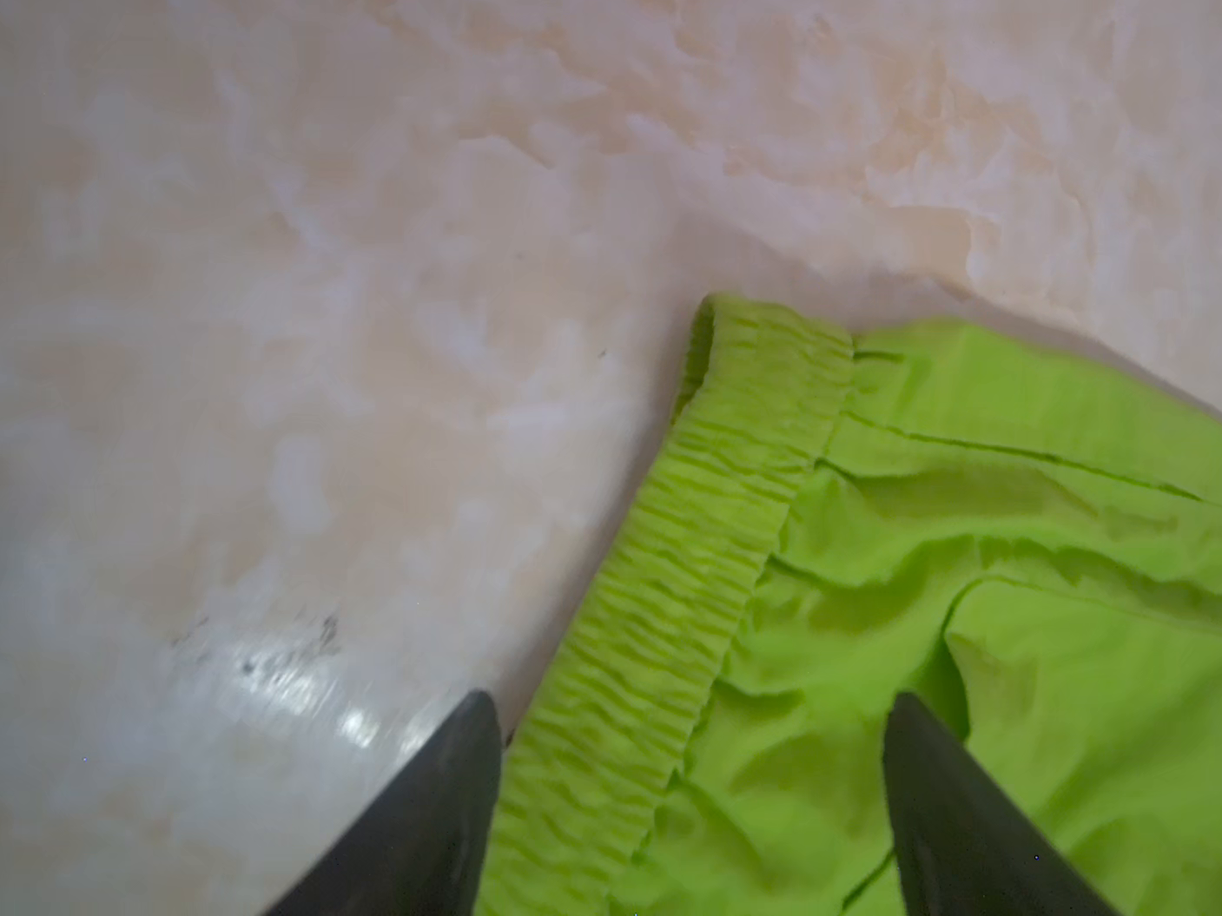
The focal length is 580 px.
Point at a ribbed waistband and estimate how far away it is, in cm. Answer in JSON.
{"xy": [596, 754], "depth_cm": 16.1}
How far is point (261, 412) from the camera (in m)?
0.156
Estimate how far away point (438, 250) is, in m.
0.165
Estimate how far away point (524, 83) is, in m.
0.168
